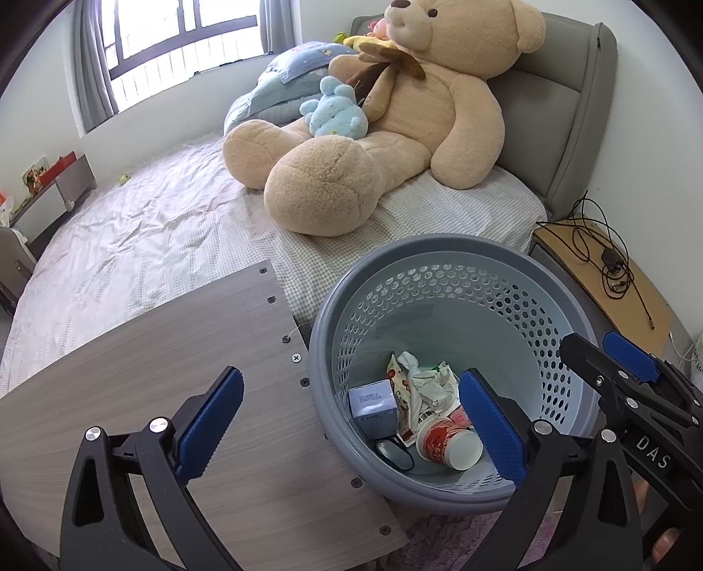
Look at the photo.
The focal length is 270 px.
* **the point at column 491, row 113 observed depth:** 0.50 m
* **the point at column 219, row 475 observed depth:** 0.16 m
* **viewer distance to the point at column 203, row 176:** 0.77 m
* **depth reading for the point at column 565, row 241:** 0.54 m
* **farther one between the point at column 291, row 126 and the point at column 289, row 278:** The point at column 291, row 126
* **the point at column 323, row 193 distance from viewpoint:** 0.35 m
